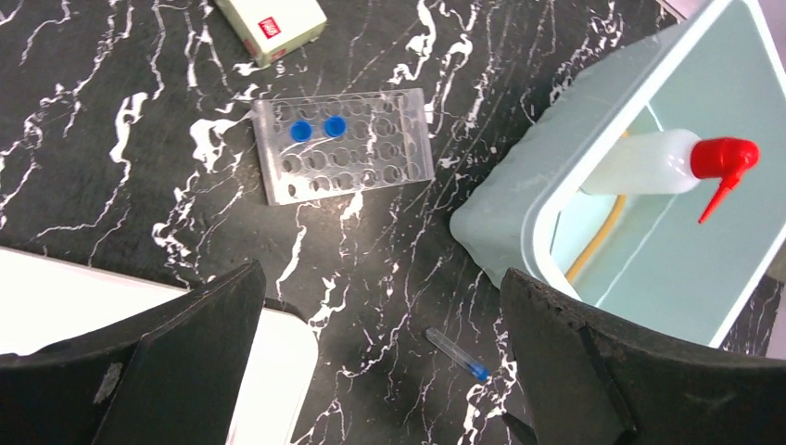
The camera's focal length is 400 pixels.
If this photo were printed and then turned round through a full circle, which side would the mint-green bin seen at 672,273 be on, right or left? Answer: Right.
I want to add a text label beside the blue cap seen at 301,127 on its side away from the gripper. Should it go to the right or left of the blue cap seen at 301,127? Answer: Left.
